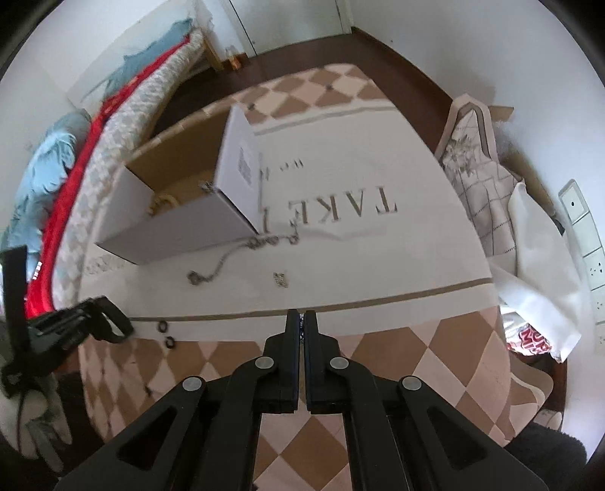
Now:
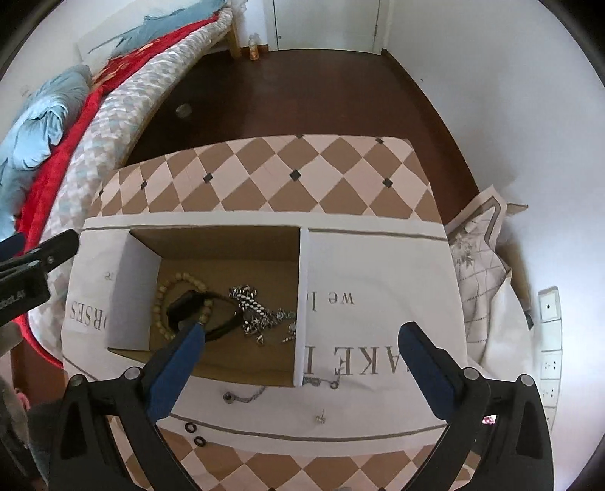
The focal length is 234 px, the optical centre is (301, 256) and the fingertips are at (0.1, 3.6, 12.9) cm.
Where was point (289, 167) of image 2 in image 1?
[247, 104]
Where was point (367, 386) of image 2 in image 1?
[331, 235]
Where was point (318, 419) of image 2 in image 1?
[278, 280]
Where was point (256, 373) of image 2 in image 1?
[217, 243]
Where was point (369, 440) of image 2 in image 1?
[356, 309]
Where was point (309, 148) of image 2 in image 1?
[263, 89]
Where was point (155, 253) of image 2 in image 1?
[147, 187]
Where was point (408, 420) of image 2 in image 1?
[405, 277]
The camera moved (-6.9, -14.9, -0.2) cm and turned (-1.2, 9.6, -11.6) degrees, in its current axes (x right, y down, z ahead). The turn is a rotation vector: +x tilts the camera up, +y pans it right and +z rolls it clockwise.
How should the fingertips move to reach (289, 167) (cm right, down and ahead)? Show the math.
In image 1: (247, 104)
Lens distortion: too large to triangulate
Depth by eye ≈ 29.2 cm
Right of the camera ≈ -1.5 cm
Down from the camera ≈ -11.7 cm
From the fingertips = (right, down, depth) - fingertips = (-1.5, -11.7, 29.2) - (0.1, 3.6, 12.9) = (-1.6, -15.3, 16.3) cm
Would the fingertips close on that exact spot? no
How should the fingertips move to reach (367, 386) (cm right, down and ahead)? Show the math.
In image 1: (331, 235)
Lens distortion: too large to triangulate
Depth by eye ≈ 19.9 cm
Right of the camera ≈ 6.6 cm
Down from the camera ≈ 13.0 cm
From the fingertips = (right, down, depth) - fingertips = (6.6, 13.0, 19.9) - (0.1, 3.6, 12.9) = (6.5, 9.4, 7.0) cm
Would the fingertips close on that exact spot? no
